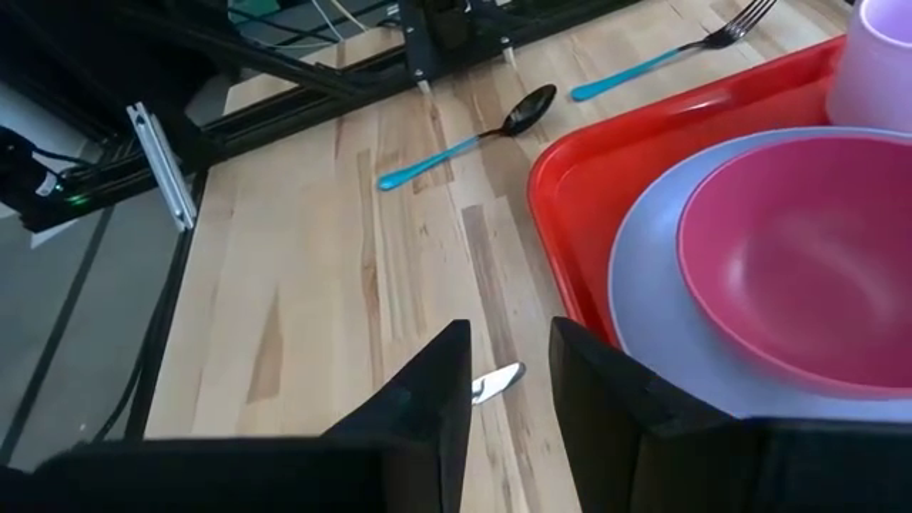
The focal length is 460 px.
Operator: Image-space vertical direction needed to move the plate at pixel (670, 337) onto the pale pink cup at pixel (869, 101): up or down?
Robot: up
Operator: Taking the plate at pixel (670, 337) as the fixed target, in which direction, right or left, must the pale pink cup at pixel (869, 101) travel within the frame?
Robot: left
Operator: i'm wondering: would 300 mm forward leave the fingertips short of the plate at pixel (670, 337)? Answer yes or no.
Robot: no
